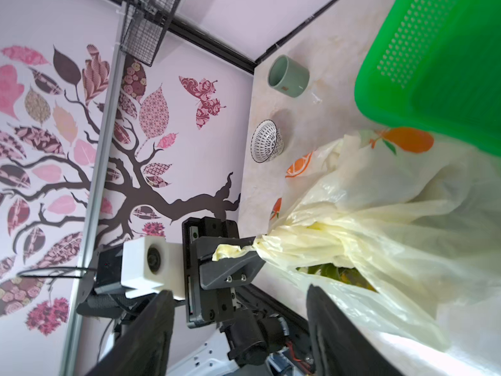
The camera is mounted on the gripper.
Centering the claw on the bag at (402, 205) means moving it 11.3 cm right and 0.5 cm up.
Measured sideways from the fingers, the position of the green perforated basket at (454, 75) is 31.8 cm right.
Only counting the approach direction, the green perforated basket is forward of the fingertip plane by 28.6 cm.
